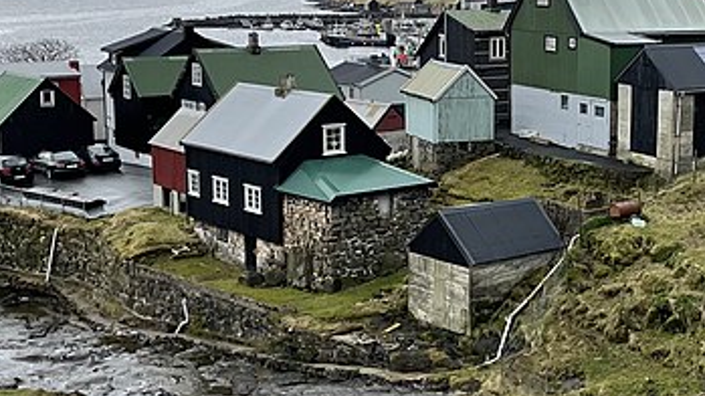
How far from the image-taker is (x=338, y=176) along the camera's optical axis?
1574 inches

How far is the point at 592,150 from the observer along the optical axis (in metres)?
46.6

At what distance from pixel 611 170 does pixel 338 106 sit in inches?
414

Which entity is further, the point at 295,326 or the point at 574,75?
the point at 574,75

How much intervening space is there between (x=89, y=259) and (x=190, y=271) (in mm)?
5718

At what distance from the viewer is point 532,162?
46.6m

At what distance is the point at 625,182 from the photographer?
41.8 meters

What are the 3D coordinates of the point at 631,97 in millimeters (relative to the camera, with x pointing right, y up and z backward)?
(10591, 3802, -43169)

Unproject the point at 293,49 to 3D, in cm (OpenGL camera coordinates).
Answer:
(-282, 729, -5729)

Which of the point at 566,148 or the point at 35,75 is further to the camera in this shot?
the point at 35,75

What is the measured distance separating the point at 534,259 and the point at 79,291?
18681 millimetres

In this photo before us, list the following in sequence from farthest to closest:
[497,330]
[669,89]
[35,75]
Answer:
[35,75]
[669,89]
[497,330]

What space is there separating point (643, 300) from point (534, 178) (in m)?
13.8

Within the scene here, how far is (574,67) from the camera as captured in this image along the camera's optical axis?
155 feet

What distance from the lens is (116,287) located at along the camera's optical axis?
44.0 metres

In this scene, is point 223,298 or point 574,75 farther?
point 574,75

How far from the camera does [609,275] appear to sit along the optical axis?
34054mm

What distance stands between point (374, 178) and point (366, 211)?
1263 mm

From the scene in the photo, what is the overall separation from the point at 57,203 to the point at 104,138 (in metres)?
12.1

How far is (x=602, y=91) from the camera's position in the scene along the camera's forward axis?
4555 centimetres

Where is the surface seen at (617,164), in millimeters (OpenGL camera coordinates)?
(10173, 1276, -43781)

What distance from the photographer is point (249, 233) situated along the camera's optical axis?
41.8 meters

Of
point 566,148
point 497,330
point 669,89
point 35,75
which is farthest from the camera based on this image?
point 35,75
